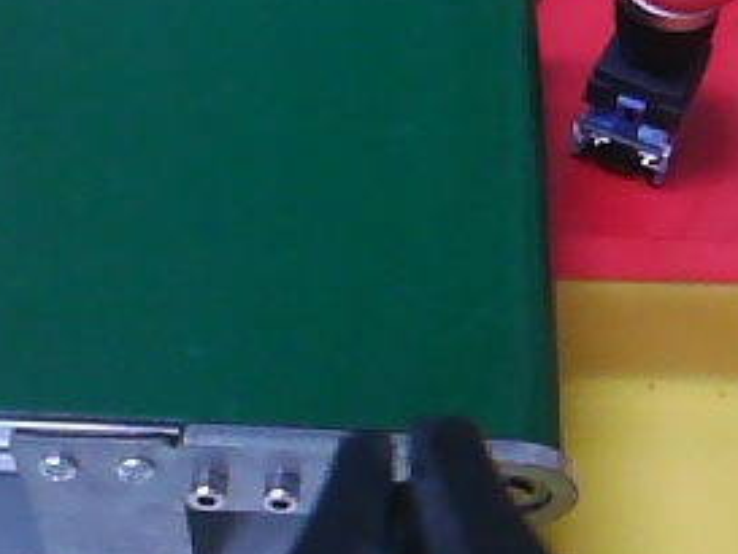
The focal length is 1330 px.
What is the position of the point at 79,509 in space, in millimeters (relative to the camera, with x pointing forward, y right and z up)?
(291, -61, -49)

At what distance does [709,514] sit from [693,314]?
1.98 inches

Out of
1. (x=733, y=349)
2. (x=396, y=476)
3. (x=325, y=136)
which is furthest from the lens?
(x=733, y=349)

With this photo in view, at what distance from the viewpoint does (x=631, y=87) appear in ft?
1.222

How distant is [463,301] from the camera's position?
0.953 feet

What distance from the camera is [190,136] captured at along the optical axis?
31.5 cm

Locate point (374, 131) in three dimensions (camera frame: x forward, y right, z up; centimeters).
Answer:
(31.8, 0.1, 3.5)

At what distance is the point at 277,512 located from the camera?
281 millimetres

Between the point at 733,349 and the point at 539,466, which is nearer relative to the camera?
the point at 539,466

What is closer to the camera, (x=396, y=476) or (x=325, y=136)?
(x=396, y=476)

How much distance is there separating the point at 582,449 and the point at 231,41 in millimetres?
138

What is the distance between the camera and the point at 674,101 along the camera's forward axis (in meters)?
0.370

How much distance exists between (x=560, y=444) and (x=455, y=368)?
2.6cm

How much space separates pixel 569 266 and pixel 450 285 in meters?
0.060

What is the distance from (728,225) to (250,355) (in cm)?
17.3

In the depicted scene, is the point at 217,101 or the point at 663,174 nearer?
the point at 217,101

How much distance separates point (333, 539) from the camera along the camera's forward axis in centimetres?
9.4

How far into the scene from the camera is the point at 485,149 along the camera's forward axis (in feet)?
1.037

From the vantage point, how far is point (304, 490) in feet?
0.909

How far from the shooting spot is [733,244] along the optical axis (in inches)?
13.75

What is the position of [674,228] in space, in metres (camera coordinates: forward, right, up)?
(0.388, 0.090, 0.014)

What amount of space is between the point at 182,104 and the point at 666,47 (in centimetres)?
13.4

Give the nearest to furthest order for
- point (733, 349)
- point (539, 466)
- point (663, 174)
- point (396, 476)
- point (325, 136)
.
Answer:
point (396, 476), point (539, 466), point (325, 136), point (733, 349), point (663, 174)
